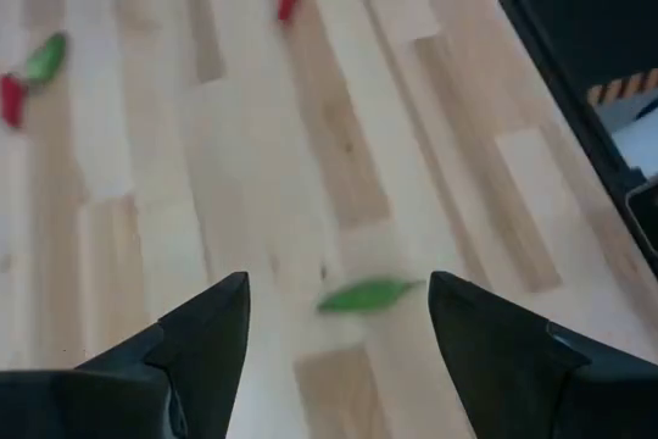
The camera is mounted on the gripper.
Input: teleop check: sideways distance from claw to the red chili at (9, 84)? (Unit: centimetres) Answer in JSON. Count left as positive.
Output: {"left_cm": 25.3}
